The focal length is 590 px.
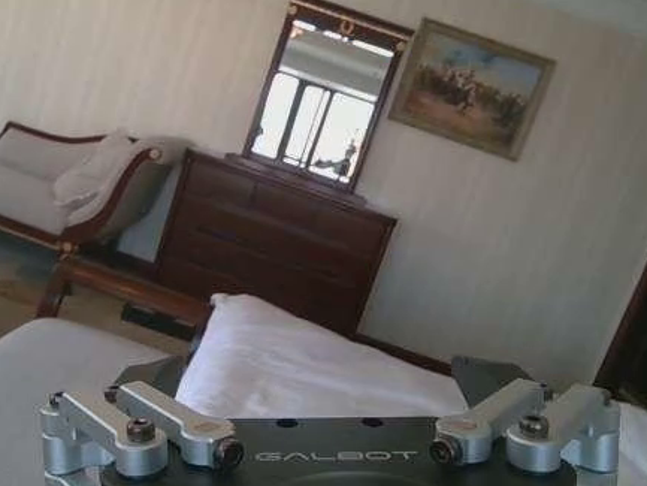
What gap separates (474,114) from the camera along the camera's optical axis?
11.414 feet

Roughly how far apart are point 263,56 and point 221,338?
2.42 meters

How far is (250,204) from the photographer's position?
3.08 metres

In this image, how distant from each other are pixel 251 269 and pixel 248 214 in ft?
0.98

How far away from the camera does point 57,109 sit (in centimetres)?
345.4

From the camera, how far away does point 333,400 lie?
4.042ft

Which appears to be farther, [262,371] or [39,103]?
[39,103]

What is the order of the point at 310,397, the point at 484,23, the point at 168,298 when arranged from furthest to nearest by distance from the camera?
1. the point at 484,23
2. the point at 168,298
3. the point at 310,397

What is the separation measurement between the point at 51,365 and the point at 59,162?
7.770 ft

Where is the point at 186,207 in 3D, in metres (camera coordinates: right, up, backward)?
(-0.728, 0.190, -3.077)

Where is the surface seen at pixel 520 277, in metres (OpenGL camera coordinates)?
(1.188, -0.206, -3.642)

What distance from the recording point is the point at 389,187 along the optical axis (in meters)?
3.55

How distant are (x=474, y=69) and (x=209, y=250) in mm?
1834

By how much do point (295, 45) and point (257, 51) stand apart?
8.96 inches

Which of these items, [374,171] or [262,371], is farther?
[374,171]

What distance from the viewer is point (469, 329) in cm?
368.9

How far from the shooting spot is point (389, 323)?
12.068 feet

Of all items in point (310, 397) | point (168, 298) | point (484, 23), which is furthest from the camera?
point (484, 23)

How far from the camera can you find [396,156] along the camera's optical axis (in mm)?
3524

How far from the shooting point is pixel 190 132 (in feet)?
11.44

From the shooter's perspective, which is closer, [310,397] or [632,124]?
[310,397]

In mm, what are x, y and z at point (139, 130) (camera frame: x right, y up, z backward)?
(-1108, 676, -3475)

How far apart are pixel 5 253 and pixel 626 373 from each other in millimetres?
3601
